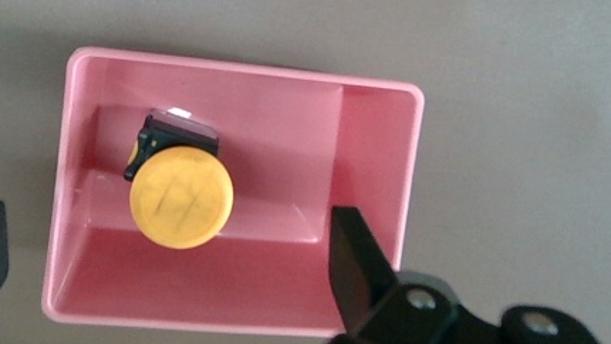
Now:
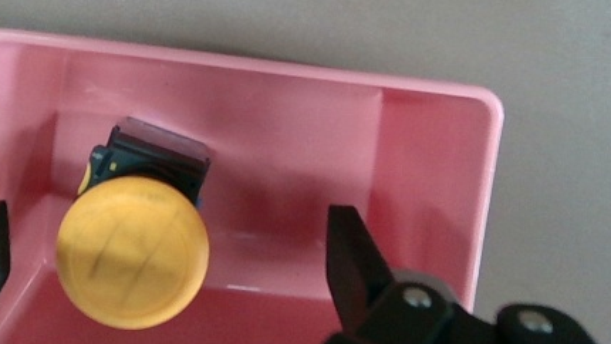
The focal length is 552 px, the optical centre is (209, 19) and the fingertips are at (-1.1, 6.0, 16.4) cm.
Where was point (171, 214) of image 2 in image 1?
[210, 170]
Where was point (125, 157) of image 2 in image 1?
[163, 136]
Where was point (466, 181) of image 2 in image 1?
[401, 151]
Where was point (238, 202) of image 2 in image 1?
[237, 170]
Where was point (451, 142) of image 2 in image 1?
[390, 123]
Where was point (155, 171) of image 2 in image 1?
[189, 144]
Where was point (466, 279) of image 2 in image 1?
[398, 223]
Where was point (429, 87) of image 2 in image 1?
[376, 83]
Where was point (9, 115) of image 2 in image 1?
[80, 109]
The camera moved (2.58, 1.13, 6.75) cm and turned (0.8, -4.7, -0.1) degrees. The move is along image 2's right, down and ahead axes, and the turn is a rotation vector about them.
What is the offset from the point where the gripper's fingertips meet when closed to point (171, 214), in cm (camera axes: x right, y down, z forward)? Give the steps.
In image 1: (210, 170)
Lens distortion: small
With the camera's turn undone = (210, 170) rotated by (-0.8, 4.7, 0.1) degrees = (255, 179)
Parallax in x = 255 - 171 = 84 px
Pixels from centre = 255 - 209 = 46 px
Depth = (focal length * move right - pixels from centre * move ahead) / parallax = (552 * 2.58 - 46 * 6.75) / 84 = (1424.16 - 310.5) / 84 = 1113.66 / 84 = 13.3 cm
Right of the camera = (x - centre x) * depth / focal length = (171 - 209) * 13.3 / 552 = -0.9 cm
Down from the camera = (y - centre y) * depth / focal length = (214 - 19) * 13.3 / 552 = 4.7 cm
From the fingertips = (right, down, depth) - fingertips = (-0.9, 4.7, 13.3) - (-1.1, 6.0, 16.4) = (0.2, -1.3, -3.1) cm
Would closing now pinch that exact spot? maybe
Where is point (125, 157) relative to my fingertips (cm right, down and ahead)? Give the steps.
In image 1: (163, 136)
Lens distortion: small
With the camera's turn undone = (163, 136) rotated by (-0.8, 4.7, 0.1) degrees = (208, 144)
Parallax in x = 208 - 125 = 83 px
Pixels from centre = 208 - 209 = -1 px
Depth = (focal length * move right - pixels from centre * move ahead) / parallax = (552 * 2.58 - (-1) * 6.75) / 83 = (1424.16 - (-6.75)) / 83 = 1430.91 / 83 = 17.2 cm
Right of the camera = (x - centre x) * depth / focal length = (125 - 209) * 17.2 / 552 = -2.6 cm
Down from the camera = (y - centre y) * depth / focal length = (157 - 19) * 17.2 / 552 = 4.3 cm
From the fingertips = (right, down, depth) - fingertips = (-2.6, 4.3, 17.2) - (-1.1, 6.0, 16.4) = (-1.5, -1.7, 0.8) cm
Would closing now pinch that exact spot? maybe
